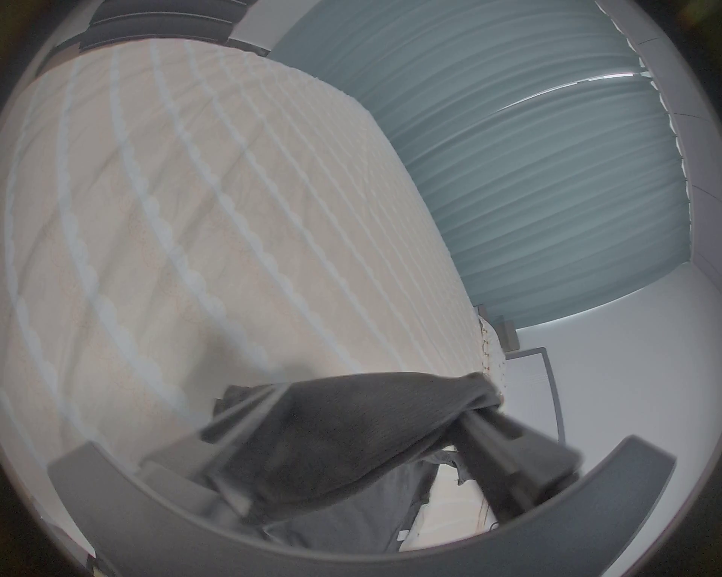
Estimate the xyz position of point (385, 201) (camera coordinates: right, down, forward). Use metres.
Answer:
(0.073, -0.247, 0.530)

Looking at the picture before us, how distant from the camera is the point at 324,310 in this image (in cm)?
24.3

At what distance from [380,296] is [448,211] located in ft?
3.998

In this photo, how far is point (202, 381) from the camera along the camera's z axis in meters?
0.120

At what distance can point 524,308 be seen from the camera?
1363mm

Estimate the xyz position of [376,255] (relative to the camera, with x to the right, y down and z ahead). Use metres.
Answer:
(0.032, -0.065, 0.387)

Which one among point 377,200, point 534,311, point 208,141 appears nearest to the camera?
point 208,141

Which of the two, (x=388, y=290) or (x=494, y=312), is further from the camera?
(x=494, y=312)

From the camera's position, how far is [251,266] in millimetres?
185

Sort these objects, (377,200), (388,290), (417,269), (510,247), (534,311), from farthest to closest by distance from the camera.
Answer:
1. (534,311)
2. (510,247)
3. (417,269)
4. (377,200)
5. (388,290)

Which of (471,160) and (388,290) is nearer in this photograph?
(388,290)

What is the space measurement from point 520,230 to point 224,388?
5.398 ft

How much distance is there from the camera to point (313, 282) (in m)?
0.244

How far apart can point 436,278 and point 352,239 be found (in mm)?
458

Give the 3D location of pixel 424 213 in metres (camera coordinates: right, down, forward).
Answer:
(0.323, -0.370, 0.913)

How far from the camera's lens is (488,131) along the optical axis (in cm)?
87.3

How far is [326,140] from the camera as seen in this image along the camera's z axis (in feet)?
1.250

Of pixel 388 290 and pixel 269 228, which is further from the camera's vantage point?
pixel 388 290

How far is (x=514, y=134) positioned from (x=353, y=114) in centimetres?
103.7

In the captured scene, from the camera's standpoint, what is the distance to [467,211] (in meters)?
1.204

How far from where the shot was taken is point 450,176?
3.717ft

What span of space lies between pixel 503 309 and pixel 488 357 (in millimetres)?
682

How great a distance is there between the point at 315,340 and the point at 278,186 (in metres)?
0.212
